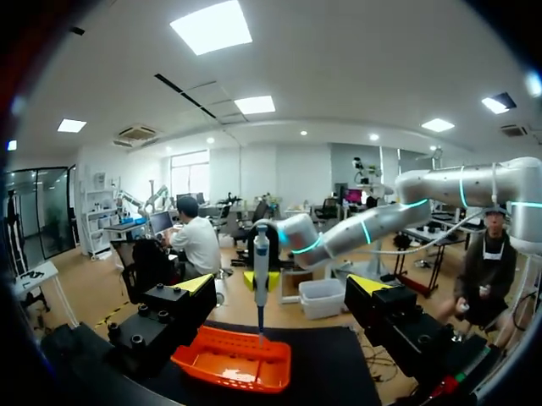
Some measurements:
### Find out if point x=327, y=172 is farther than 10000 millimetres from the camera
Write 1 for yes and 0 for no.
0

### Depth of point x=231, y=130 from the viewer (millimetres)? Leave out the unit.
3548

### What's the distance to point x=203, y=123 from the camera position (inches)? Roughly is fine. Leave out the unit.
123

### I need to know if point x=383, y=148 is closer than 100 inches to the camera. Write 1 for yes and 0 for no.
0

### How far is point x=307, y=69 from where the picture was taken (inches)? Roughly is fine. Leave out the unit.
64

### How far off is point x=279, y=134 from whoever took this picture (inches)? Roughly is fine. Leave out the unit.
160

